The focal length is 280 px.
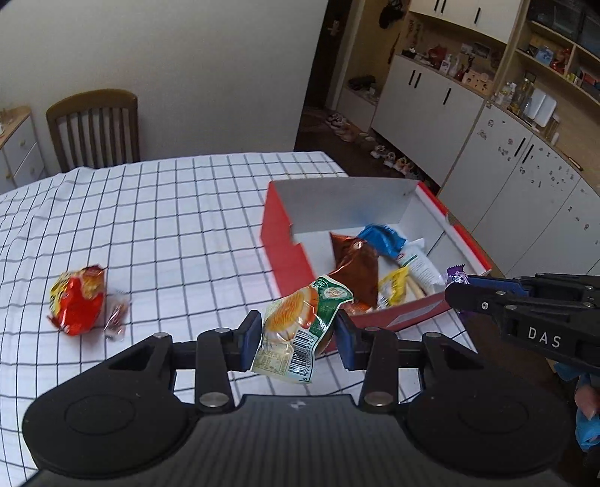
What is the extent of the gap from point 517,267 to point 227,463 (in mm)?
1945

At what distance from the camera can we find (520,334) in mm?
142

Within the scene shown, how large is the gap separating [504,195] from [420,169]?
2.621ft

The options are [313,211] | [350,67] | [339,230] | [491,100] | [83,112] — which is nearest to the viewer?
[313,211]

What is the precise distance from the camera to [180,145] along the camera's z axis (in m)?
1.11

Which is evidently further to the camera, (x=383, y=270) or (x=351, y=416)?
(x=383, y=270)

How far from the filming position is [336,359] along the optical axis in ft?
1.04

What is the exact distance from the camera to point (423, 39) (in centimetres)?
179.1

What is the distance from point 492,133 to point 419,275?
1636 millimetres

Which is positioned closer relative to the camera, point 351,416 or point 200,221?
point 351,416

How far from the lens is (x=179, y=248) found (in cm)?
38.0

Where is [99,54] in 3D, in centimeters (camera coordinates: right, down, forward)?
(-73.2, -72.3, 64.6)

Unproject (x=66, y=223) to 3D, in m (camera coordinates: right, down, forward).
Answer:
(-0.398, -0.046, 0.360)

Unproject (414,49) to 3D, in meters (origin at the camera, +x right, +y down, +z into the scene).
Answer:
(1.012, -1.738, 1.810)

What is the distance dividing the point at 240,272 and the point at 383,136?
7.650ft

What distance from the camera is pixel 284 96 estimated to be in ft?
3.75

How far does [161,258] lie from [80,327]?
0.16 metres

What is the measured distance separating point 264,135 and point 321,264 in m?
1.05

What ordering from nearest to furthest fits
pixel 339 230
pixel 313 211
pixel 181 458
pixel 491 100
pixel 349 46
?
pixel 181 458 → pixel 313 211 → pixel 339 230 → pixel 491 100 → pixel 349 46

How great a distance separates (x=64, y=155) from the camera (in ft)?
2.72

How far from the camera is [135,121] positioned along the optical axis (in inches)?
32.35

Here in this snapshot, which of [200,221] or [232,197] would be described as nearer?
[200,221]

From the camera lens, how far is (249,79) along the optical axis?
1019 mm
